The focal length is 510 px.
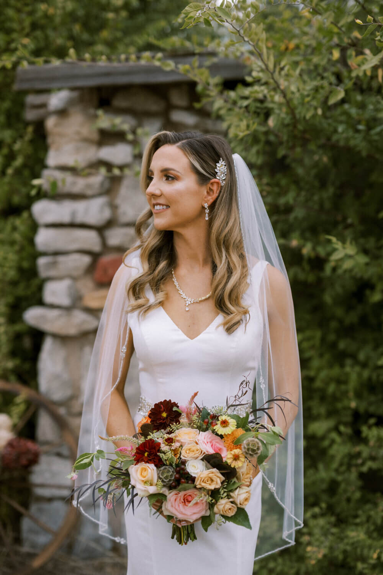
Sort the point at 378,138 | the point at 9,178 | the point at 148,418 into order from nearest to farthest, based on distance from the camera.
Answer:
1. the point at 148,418
2. the point at 378,138
3. the point at 9,178

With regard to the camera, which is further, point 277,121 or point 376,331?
point 376,331

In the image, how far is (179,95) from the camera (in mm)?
3445

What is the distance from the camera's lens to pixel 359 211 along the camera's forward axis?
115 inches

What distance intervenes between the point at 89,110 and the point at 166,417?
101 inches

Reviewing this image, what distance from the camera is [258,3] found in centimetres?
208

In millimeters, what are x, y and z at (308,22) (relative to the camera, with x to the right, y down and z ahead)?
(588, -1333, 2576)

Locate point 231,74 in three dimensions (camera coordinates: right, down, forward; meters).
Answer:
(0.25, -1.32, 3.17)

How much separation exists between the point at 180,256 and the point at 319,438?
175 centimetres

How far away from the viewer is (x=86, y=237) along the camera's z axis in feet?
11.4

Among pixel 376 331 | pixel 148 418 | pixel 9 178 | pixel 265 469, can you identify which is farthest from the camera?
pixel 9 178

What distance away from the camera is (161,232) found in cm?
224

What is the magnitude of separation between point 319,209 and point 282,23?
101 cm

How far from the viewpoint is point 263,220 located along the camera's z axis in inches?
86.1

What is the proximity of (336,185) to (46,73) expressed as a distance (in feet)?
6.45

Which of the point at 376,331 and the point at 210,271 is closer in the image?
the point at 210,271

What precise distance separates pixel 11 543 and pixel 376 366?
2.74 meters

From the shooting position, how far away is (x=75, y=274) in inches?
138

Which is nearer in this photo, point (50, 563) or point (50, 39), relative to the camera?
point (50, 563)

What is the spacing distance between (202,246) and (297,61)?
1.36 m

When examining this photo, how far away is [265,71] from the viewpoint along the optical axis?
2418 mm

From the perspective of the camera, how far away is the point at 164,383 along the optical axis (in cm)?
202

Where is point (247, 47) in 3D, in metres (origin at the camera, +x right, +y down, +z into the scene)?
(0.33, -1.42, 3.02)
